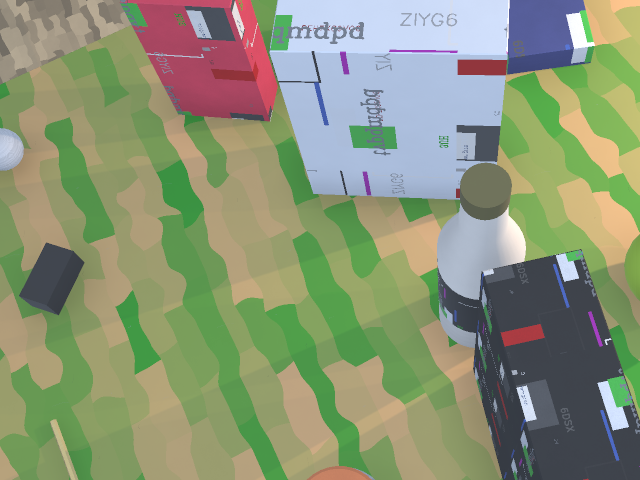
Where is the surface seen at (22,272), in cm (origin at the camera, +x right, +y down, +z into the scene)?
(-26.9, 2.9, 80.7)

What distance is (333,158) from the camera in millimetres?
733

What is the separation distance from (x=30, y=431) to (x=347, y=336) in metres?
0.28

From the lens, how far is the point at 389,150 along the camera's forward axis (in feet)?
2.33

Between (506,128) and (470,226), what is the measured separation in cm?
27.6

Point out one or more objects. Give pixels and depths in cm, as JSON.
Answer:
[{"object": "box", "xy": [392, 91], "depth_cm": 63.1}]

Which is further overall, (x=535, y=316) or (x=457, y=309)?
(x=457, y=309)

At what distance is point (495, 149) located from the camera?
690 millimetres

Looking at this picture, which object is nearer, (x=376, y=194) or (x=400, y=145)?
(x=400, y=145)

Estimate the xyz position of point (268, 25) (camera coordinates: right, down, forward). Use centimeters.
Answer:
(-5.1, -21.2, 88.1)

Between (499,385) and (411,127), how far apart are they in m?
0.21

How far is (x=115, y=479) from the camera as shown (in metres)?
0.72

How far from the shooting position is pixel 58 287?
0.77 metres

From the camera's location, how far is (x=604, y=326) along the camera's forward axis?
499 mm

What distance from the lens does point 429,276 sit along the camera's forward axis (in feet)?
2.47

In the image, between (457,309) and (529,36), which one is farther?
(529,36)

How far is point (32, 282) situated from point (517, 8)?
0.50 metres

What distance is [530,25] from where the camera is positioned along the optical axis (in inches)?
31.79
